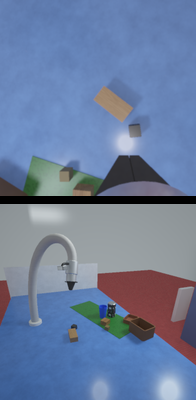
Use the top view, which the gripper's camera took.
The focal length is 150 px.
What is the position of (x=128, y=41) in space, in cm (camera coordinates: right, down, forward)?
(9.1, -16.8, 42.6)

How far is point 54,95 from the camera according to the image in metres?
0.473

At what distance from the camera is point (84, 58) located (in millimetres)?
456

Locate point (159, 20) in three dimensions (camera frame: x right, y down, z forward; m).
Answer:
(0.181, -0.228, 0.407)

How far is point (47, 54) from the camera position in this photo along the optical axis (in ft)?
1.596

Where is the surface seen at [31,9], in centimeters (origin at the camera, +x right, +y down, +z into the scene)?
(-21.8, -29.2, 51.0)

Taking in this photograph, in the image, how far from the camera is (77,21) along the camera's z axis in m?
0.469

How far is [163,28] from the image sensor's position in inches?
15.86

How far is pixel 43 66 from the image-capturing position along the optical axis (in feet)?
1.598

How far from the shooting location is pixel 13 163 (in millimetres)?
492

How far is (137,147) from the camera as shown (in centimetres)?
40.2

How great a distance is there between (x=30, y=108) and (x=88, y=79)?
0.688 ft

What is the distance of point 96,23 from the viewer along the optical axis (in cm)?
45.3
